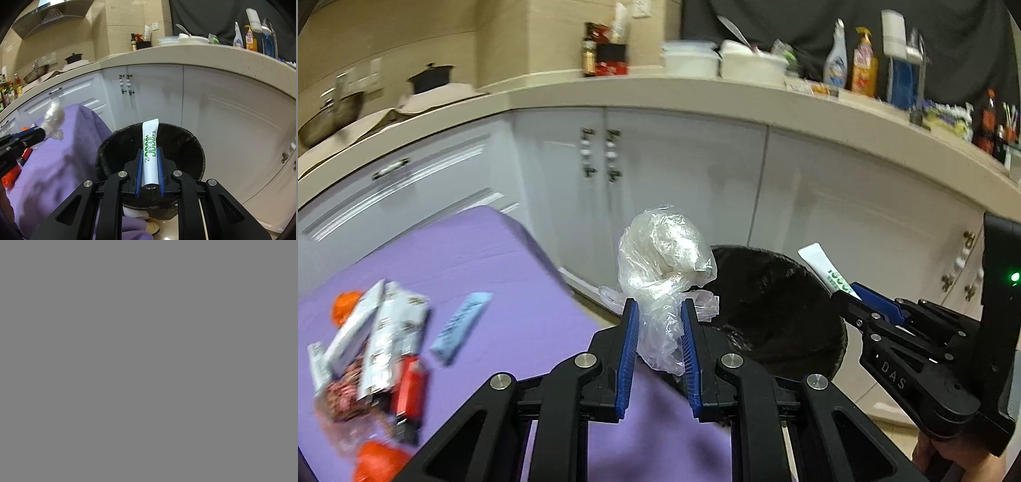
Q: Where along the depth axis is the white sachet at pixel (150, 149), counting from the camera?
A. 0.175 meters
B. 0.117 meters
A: B
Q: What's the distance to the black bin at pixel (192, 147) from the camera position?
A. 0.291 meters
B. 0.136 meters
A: A
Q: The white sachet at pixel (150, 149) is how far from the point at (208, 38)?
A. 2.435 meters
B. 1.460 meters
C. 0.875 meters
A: C
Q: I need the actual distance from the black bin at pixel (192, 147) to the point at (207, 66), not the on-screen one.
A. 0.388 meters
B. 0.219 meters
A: B
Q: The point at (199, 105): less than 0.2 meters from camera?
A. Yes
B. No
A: B
